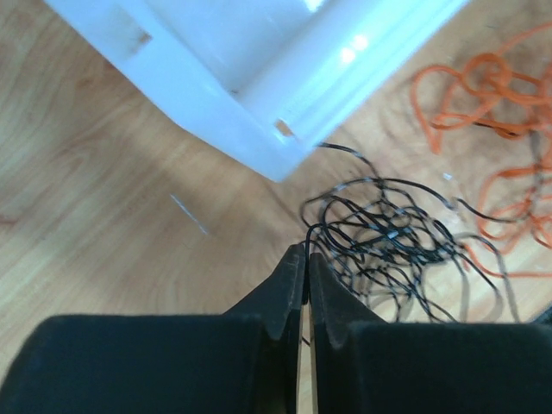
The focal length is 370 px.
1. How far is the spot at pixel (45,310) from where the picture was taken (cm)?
16.1
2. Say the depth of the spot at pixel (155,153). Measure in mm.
146
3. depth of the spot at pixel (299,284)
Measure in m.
0.104
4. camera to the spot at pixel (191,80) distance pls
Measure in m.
0.067
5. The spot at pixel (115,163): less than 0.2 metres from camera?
yep
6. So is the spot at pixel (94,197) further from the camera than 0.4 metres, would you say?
nope
